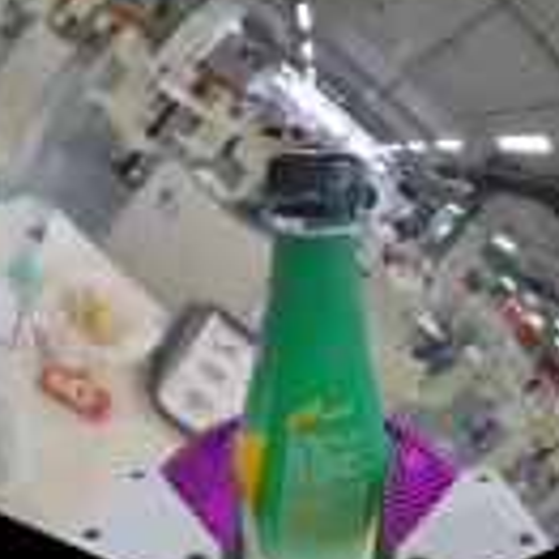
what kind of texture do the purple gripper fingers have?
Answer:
thin ridges
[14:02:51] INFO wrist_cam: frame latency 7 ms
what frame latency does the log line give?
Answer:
the log gives a frame latency of 7 ms.
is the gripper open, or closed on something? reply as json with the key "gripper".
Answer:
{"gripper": "closed on something"}
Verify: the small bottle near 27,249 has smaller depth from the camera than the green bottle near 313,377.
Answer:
No.
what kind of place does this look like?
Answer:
it looks like a big indoor dining area with lots of pale tables and chairs.
